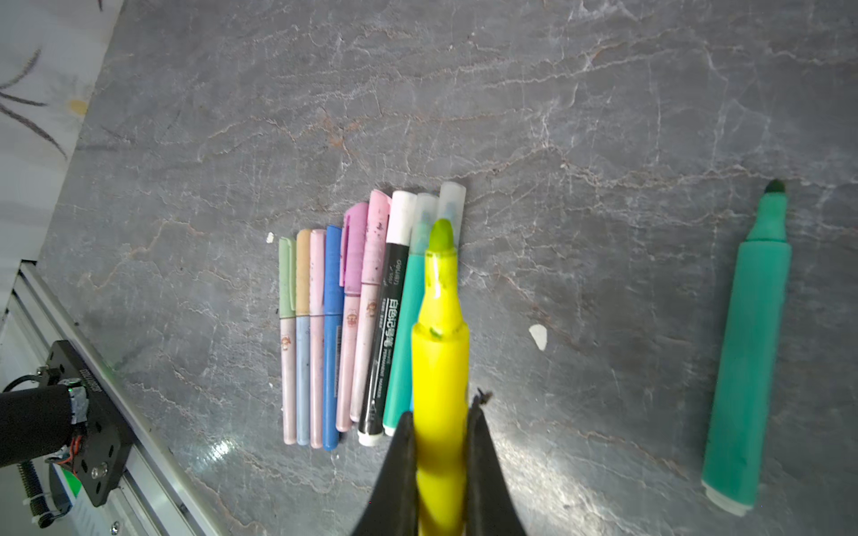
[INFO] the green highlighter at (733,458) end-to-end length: 4.9 inches
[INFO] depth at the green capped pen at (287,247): 8.9 inches
